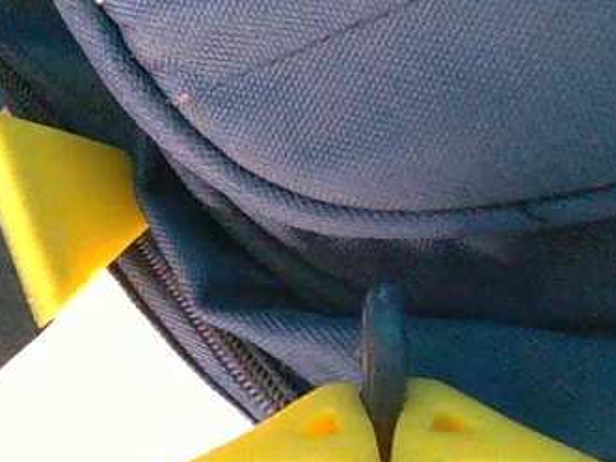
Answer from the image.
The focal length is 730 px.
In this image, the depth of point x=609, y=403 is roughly 10 centimeters.
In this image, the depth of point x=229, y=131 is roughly 11 centimeters.
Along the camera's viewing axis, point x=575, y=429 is 10 centimeters out.
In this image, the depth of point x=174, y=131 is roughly 11 centimeters.
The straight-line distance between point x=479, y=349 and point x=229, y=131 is 5 centimeters.
